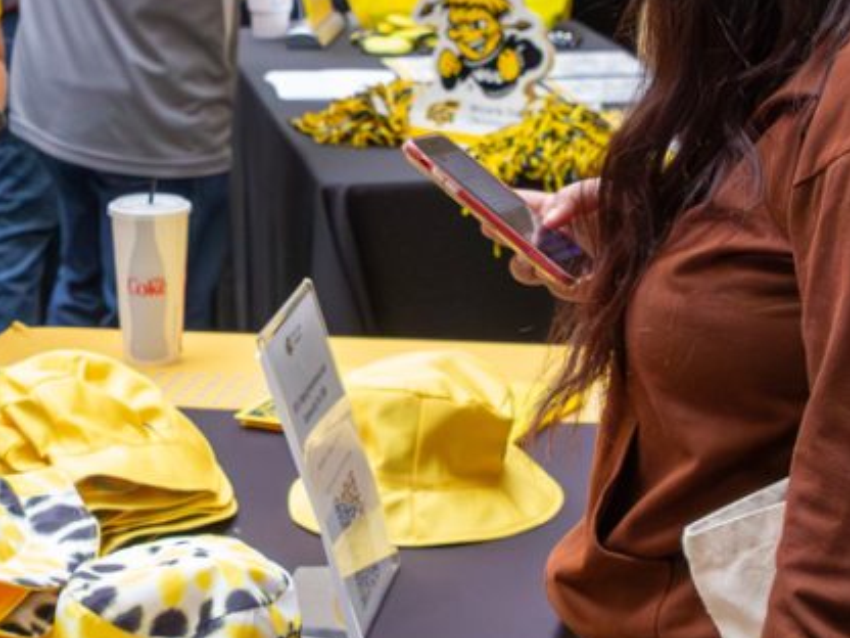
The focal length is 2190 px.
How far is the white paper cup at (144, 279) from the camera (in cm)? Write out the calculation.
Edges: (149, 191), (149, 366)
Real span ≈ 19.4 cm
Apparent span = 366 - 191 = 175 px
Distance from the camera = focal length * real span / apparent span = 2190 * 19.4 / 175 = 242.8 cm
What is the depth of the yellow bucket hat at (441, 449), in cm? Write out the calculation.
Edges: (423, 351), (483, 543)
Real span ≈ 18.1 cm
Apparent span = sqrt((483 - 423)^2 + (543 - 351)^2) = 201 px
Distance from the camera = focal length * real span / apparent span = 2190 * 18.1 / 201 = 197.2 cm
